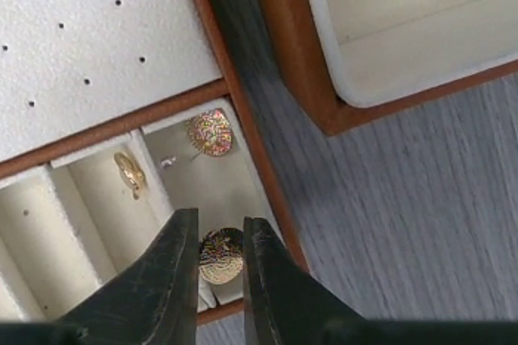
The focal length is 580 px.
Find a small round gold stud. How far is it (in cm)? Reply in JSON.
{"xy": [222, 245], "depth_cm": 15.4}
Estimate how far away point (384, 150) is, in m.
0.17
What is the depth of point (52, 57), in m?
0.14
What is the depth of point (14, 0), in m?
0.13
